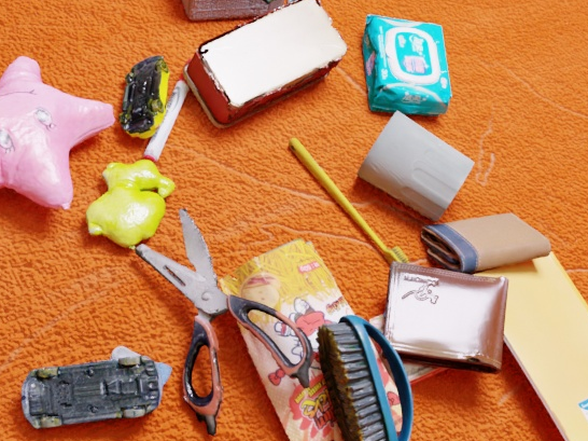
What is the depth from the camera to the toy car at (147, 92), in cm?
105.7
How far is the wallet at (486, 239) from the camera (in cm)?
106.4
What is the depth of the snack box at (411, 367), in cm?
101.3
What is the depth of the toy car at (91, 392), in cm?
87.2
